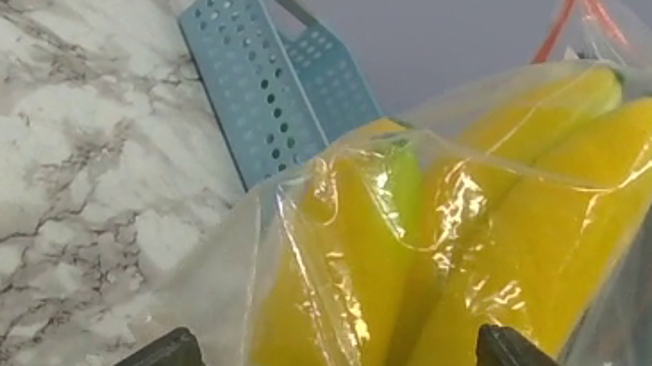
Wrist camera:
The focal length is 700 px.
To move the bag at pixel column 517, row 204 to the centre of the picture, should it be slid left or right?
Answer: left
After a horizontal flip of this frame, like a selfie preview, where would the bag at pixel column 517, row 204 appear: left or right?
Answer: left
